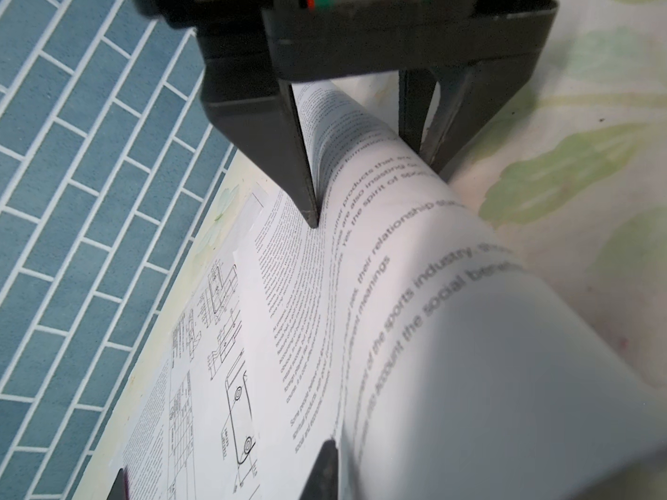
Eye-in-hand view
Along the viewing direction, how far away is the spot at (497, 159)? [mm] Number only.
123
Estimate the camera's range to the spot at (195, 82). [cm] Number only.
55.5
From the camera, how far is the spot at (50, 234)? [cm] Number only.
46.2
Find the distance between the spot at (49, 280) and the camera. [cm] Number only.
46.3
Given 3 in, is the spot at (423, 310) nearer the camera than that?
yep
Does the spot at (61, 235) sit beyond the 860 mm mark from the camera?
nope
